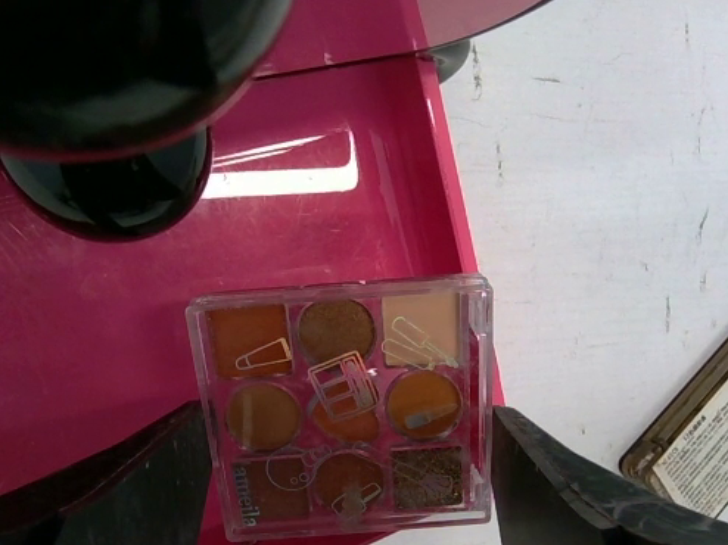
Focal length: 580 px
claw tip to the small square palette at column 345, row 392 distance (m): 0.012
